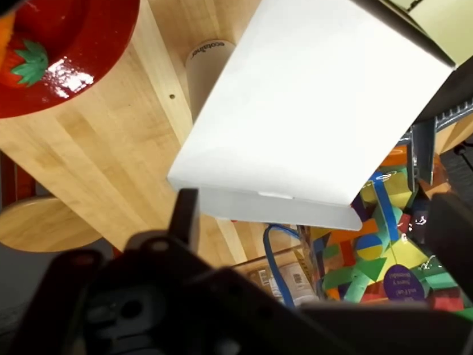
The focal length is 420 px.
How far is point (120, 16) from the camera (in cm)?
32.0
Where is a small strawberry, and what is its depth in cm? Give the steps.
Pixel: (24, 67)
Opposite edges: (15, 87), (33, 42)
Size in the image = √((33 - 15)² + (87 - 42)²) = 48 px
Real size ≈ 3.8 cm
Distance from the camera = focal length · real size / size in the image = 420 · 3.8 / 48 = 33.2 cm
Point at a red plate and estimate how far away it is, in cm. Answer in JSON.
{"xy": [77, 17], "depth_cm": 32.5}
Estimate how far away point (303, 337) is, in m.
0.07
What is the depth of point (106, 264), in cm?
10.8
